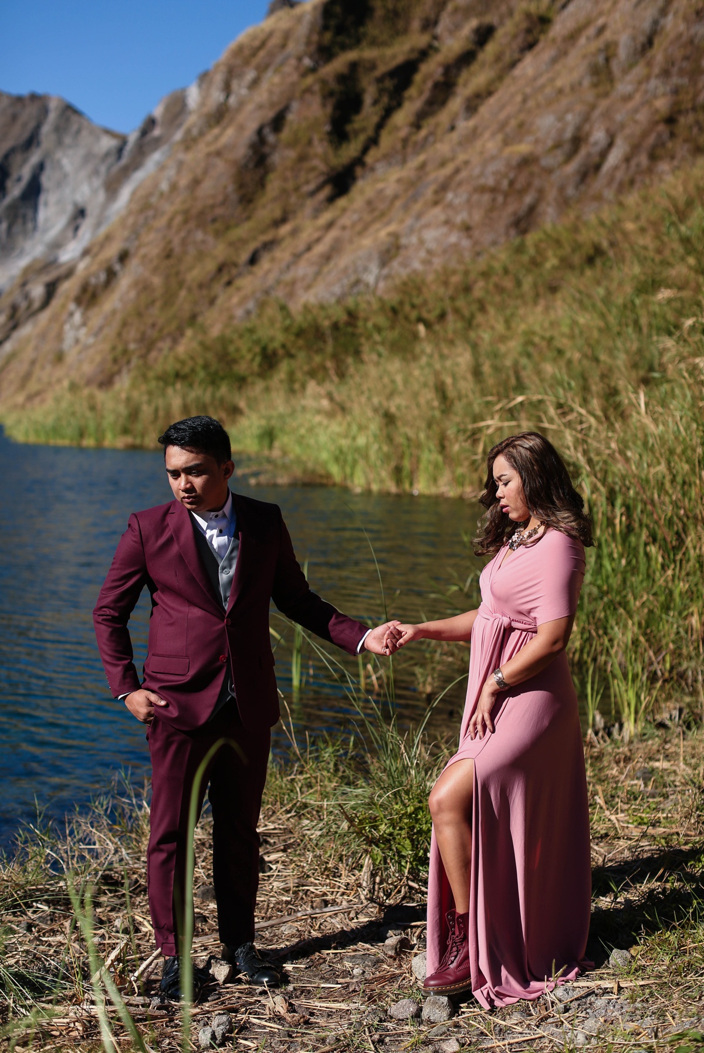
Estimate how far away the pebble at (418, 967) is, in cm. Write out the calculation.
Endpoints: (421, 951), (422, 983)
Real span: about 9.5 cm
Span in pixels = sqrt((422 - 421)^2 + (983 - 951)^2) = 32 px
Focal length: about 940 px
Distance = focal length * real span / span in pixels = 940 * 9.5 / 32 = 279.1 cm
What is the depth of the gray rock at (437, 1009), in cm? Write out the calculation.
Endpoints: (421, 1009), (454, 1009)
Real span: about 8.9 cm
Span in pixels = 454 - 421 = 33 px
Distance = focal length * real span / span in pixels = 940 * 8.9 / 33 = 253.5 cm
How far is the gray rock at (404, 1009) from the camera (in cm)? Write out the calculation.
Endpoints: (388, 1012), (419, 1006)
Real span: about 8.9 cm
Span in pixels = sqrt((419 - 388)^2 + (1012 - 1006)^2) = 32 px
Distance = focal length * real span / span in pixels = 940 * 8.9 / 32 = 261.4 cm
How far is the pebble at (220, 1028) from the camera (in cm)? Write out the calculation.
Endpoints: (219, 1013), (219, 1044)
Real span: about 8.5 cm
Span in pixels = 1044 - 1013 = 31 px
Distance = focal length * real span / span in pixels = 940 * 8.5 / 31 = 257.7 cm
